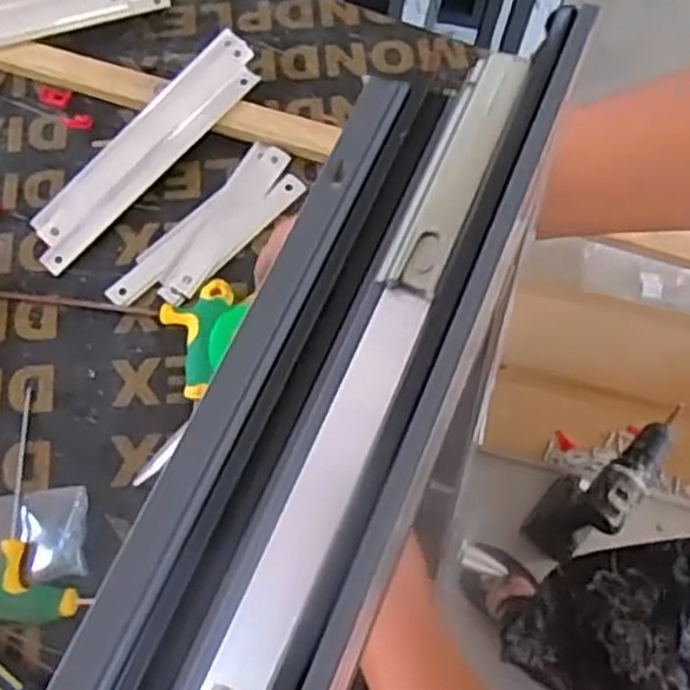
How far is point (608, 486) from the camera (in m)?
1.123
